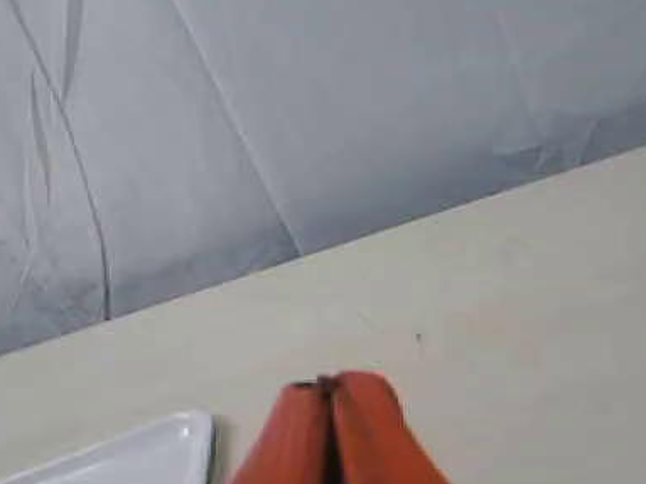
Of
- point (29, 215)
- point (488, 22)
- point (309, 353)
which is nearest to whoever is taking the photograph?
point (309, 353)

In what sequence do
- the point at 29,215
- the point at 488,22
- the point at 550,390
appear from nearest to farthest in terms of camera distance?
the point at 550,390 < the point at 488,22 < the point at 29,215

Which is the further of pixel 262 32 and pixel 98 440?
pixel 262 32

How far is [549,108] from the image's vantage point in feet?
2.39

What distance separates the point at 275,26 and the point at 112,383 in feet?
1.07

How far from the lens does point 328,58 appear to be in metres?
0.72

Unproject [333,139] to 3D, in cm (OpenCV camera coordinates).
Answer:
(0.9, -9.4, 75.8)

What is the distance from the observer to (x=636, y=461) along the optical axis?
0.40 metres

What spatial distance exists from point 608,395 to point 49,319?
631 mm

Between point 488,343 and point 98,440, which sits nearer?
point 488,343

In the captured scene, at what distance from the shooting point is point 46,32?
73.1 centimetres

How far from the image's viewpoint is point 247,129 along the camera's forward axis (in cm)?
76.1

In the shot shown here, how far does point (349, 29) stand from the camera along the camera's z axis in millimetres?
705

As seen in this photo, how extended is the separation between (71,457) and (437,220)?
34.2 cm

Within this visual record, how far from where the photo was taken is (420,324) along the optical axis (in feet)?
1.88

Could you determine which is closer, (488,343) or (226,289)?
(488,343)

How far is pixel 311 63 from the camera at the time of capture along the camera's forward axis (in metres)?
0.72

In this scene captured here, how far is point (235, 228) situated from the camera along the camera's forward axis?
81.5 centimetres

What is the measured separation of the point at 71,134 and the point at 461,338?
436mm

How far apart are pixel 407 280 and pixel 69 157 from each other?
0.36 meters

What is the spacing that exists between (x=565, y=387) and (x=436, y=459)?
82 mm

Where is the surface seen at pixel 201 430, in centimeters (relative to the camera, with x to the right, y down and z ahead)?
(-8.0, 12.4, 55.0)

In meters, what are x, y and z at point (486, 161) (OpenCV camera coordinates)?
(0.150, -0.074, 0.757)
